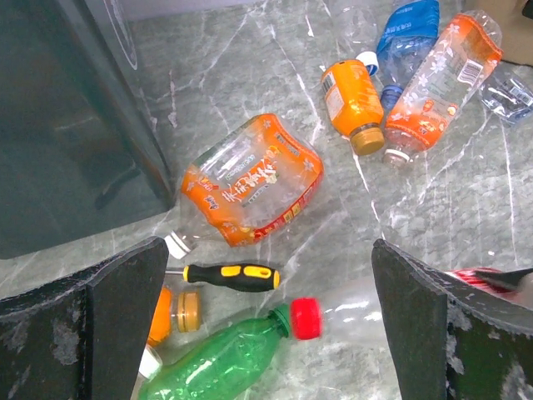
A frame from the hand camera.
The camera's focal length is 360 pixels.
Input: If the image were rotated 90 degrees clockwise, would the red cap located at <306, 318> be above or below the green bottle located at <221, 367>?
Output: below
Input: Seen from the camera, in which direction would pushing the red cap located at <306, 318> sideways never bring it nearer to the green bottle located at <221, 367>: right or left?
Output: right
